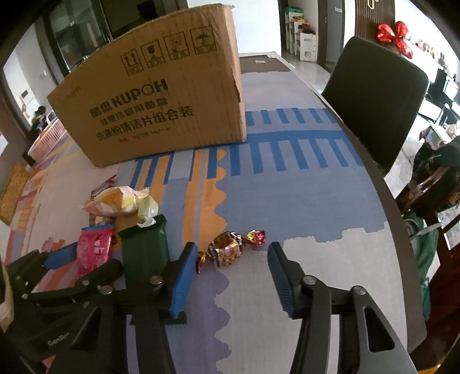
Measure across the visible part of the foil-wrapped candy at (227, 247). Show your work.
Real span ≈ 2.1 cm
Opposite edges: (220, 234), (235, 260)
Span in the image = √((235 − 220)² + (260 − 234)²) = 30 px
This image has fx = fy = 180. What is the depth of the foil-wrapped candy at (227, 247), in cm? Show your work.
Distance = focal length × real span / span in the image = 180 × 2.1 / 30 = 12.6 cm
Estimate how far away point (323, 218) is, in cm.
13.6
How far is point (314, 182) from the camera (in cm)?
15.6
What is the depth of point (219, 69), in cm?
11.6
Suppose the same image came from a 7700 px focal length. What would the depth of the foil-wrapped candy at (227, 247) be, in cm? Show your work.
Distance = focal length × real span / span in the image = 7700 × 2.1 / 30 = 539.0 cm
